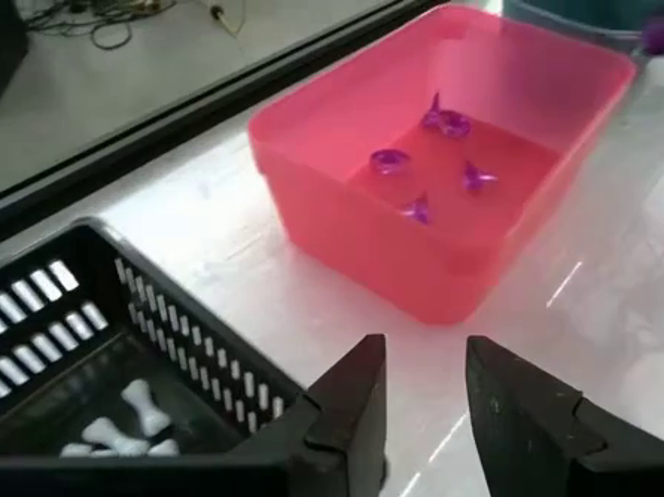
Someone sharing the camera's viewpoint is told to glance toward the black basket at x=73, y=320. With 12 o'clock straight ahead, should they glance nearer 3 o'clock or 9 o'clock? 9 o'clock
Which side of the image is free of the pink bin at x=533, y=82, right or left? left
